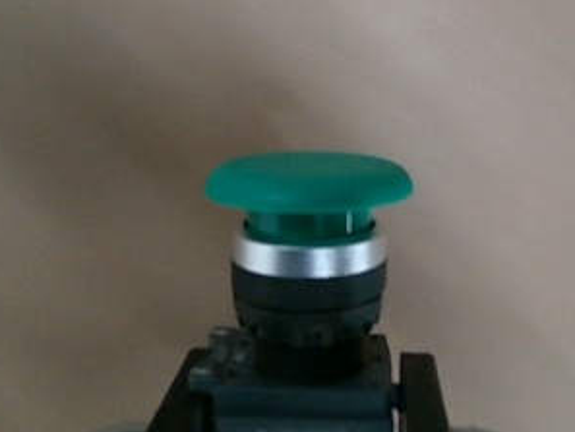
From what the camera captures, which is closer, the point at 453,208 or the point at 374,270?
the point at 374,270

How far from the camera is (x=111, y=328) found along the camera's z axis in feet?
0.776

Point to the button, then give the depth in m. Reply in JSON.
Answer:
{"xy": [308, 239], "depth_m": 0.137}

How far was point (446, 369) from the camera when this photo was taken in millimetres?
239

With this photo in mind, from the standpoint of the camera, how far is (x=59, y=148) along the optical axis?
0.734 feet

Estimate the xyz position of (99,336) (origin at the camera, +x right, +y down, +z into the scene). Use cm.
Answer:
(-5.6, 3.5, 23.7)

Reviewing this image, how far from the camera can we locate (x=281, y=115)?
0.724 ft

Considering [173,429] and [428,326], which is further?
[428,326]

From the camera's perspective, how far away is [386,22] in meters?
0.214

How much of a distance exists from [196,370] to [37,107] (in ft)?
0.352

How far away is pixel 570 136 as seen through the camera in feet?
0.727

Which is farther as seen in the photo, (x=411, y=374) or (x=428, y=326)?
(x=428, y=326)

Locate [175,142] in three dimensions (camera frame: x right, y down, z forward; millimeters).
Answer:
(-32, -22, 223)

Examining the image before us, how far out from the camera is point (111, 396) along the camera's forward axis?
0.242 meters

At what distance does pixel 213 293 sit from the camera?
0.234m

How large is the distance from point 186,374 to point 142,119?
9.4 cm

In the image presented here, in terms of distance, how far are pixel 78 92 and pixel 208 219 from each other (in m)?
0.053

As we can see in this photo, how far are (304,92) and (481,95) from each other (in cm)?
5.3
